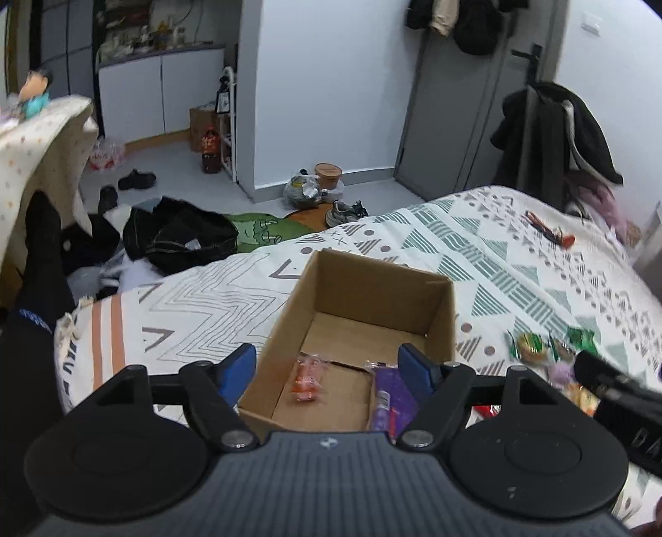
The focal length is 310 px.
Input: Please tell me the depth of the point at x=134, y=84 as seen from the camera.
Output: 1565 mm
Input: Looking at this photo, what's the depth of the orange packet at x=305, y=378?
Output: 284 mm
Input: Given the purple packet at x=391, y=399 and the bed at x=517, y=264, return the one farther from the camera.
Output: The bed
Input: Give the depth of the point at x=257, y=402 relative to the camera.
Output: 227 mm
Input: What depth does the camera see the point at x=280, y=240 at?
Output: 1231 mm
